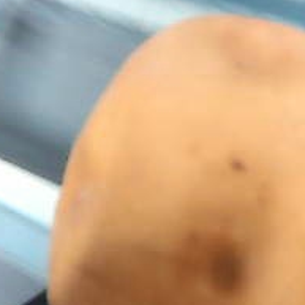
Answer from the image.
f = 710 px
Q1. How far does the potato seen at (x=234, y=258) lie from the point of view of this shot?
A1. Around 9.0 cm.

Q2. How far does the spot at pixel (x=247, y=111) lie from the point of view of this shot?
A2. Around 9.6 cm.

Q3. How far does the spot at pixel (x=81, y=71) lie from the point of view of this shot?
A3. Around 42.5 cm.

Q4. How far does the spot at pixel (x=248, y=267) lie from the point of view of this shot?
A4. Around 8.9 cm.

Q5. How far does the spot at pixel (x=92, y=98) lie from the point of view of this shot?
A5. Around 41.8 cm.

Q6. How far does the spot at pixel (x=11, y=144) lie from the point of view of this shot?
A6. Around 41.9 cm.

